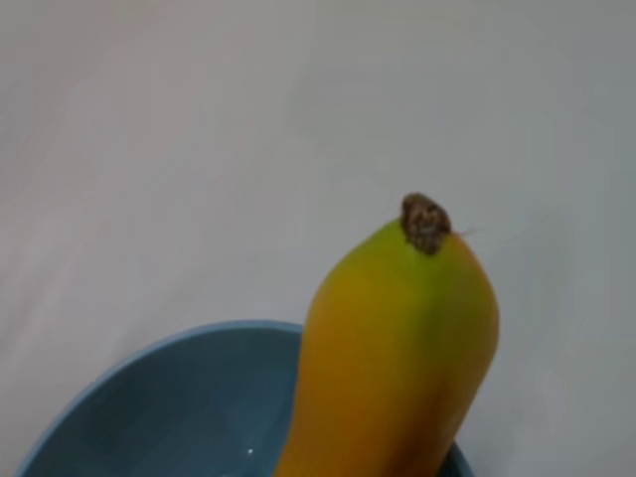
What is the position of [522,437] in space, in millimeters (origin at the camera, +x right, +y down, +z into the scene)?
(75, 75, 230)

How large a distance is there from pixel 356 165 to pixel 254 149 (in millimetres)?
61

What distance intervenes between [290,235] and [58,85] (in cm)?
21.8

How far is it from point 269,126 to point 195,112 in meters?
0.052

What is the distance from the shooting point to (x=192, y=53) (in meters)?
0.392

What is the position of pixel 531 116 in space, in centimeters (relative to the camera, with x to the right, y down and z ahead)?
(10.3, -6.2, 30.4)

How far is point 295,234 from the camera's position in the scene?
301 mm

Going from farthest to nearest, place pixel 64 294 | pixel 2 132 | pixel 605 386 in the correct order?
1. pixel 2 132
2. pixel 64 294
3. pixel 605 386

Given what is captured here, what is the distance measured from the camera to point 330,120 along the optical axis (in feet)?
1.098

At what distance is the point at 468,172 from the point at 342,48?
12.1 centimetres

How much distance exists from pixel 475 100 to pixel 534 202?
7.0 cm

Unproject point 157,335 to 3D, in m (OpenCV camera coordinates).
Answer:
(-0.080, 0.046, 0.290)

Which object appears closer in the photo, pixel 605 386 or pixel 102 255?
pixel 605 386

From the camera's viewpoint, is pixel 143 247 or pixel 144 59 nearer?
pixel 143 247

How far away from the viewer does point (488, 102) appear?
0.315 meters

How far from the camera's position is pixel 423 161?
12.01 inches

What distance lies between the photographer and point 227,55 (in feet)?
1.257

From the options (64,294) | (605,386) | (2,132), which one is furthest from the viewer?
(2,132)

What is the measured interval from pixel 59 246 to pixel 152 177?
0.207 ft

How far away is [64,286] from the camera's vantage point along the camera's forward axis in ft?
1.047

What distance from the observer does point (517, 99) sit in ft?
1.021

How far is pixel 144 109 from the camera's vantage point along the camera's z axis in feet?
1.230
